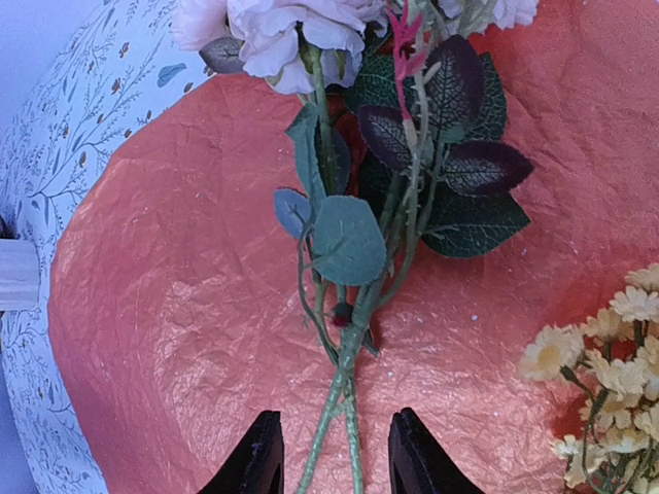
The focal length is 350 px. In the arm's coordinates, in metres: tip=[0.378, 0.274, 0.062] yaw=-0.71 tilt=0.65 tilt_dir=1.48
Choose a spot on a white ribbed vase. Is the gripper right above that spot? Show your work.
White ribbed vase: at (26, 257)
Spot straight below the gripper: (385, 375)
Gap right in the image ≈ -0.387 m
Gap up in the image ≈ 0.062 m
Image right, in the arm's axes = (cos(yaw), sin(yaw)) = (cos(-0.71), sin(-0.71)) = (0.758, -0.652)
Image up, in the arm's axes = (-sin(yaw), cos(yaw)) = (0.652, 0.758)
Move = gap right × image right + gap up × image up = -0.387 × (0.758, -0.652) + 0.062 × (0.652, 0.758) = (-0.253, 0.299) m
New position = tip + move = (0.378, 0.274) + (-0.253, 0.299) = (0.125, 0.573) m
Length of the move = √((-0.253)² + 0.299²) = 0.392 m
Lined up (within 0.02 m)? 0.392 ≥ 0.02, so no
